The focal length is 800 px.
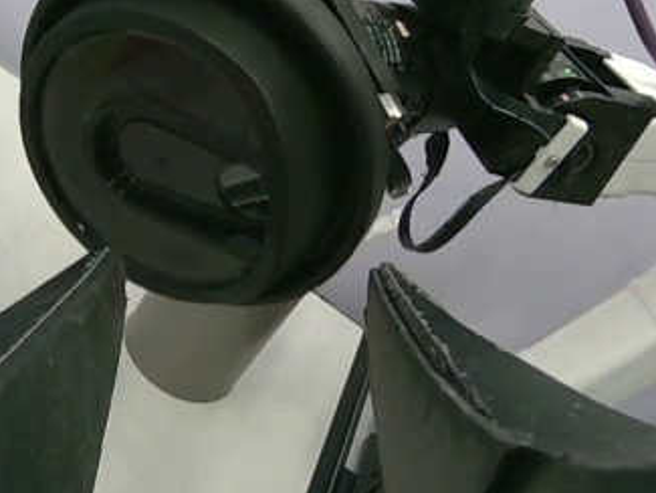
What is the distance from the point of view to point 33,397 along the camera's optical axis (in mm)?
95

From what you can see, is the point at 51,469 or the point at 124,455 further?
the point at 124,455

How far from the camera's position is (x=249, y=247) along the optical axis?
247 millimetres

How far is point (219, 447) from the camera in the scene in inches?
24.45

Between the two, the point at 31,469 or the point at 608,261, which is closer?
the point at 31,469

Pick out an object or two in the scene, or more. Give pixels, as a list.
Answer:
- lid (202, 144)

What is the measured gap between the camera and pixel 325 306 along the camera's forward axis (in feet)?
2.823

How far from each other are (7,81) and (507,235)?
0.555 m

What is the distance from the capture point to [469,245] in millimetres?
861

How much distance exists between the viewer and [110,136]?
0.244 m

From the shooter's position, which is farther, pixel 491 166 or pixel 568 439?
pixel 491 166

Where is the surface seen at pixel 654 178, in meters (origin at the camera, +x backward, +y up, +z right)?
(-0.400, 0.034, 0.160)

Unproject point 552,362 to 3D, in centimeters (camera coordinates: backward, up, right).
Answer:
(-56.2, -7.8, 15.2)

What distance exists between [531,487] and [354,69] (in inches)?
6.95

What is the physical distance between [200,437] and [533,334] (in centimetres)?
42.1

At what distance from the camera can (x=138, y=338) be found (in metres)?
0.627

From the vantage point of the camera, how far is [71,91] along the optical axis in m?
0.235

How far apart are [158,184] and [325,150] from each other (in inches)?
2.34
